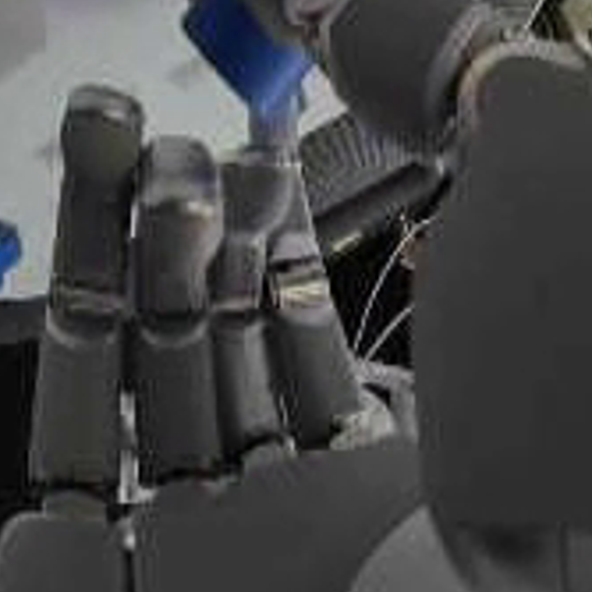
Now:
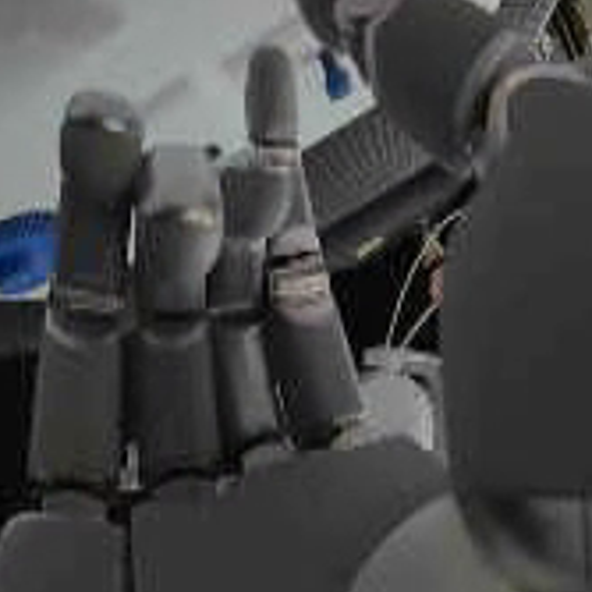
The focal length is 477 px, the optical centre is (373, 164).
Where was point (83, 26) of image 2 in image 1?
[8, 45]
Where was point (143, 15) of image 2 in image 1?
[72, 32]
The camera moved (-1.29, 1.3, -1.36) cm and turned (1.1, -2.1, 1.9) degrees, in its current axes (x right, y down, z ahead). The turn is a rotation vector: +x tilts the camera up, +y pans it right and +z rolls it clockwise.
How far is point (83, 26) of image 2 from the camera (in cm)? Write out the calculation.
Same point in image 1: (8, 45)
Lens distortion: too large to triangulate
Depth by eye: about 13.7 cm
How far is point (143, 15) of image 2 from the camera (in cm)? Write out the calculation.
Same point in image 1: (72, 32)
Lens distortion: too large to triangulate
Depth by eye: about 15.0 cm
